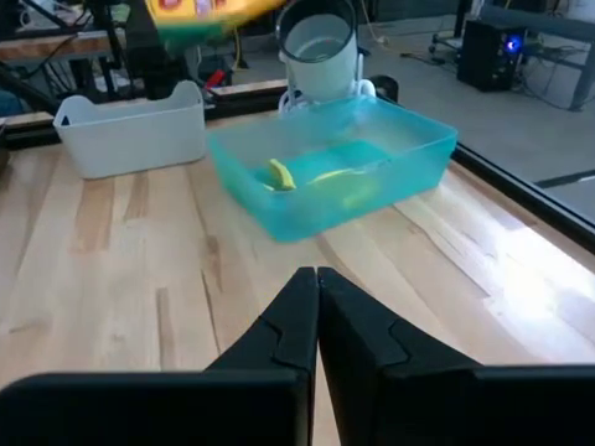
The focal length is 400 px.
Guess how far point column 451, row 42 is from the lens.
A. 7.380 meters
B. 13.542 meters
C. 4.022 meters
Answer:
C.
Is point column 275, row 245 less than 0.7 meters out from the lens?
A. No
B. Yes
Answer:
B.
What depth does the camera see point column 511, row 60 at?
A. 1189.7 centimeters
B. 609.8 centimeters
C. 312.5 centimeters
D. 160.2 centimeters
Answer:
C.
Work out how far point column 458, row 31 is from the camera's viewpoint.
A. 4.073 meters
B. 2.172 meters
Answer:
A.
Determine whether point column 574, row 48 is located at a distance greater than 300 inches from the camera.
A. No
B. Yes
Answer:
A.
